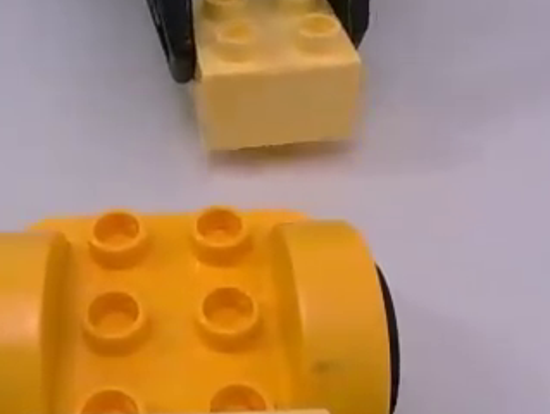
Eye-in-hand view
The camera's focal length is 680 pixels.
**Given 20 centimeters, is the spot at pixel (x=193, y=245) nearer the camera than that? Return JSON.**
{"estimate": true}

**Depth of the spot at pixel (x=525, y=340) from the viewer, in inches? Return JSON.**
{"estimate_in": 4.8}

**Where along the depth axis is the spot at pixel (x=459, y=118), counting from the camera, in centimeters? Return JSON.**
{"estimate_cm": 16.6}

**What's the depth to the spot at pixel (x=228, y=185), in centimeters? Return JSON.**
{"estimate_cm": 14.6}

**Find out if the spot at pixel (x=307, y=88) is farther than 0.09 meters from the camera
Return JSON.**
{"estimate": true}

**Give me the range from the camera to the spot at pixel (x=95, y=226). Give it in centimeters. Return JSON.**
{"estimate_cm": 9.5}

